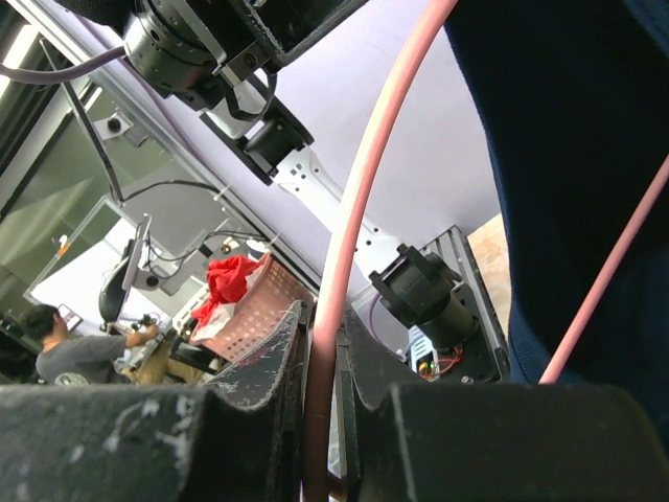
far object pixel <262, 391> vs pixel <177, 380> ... Pixel <177, 380>.
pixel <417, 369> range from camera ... 0.56 m.
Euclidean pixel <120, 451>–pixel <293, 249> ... 0.84 m.
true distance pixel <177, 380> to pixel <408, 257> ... 3.07 m.
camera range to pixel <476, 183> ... 0.77 m.
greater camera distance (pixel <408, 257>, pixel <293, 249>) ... Pixel <293, 249>.
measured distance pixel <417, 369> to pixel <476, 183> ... 0.39 m.
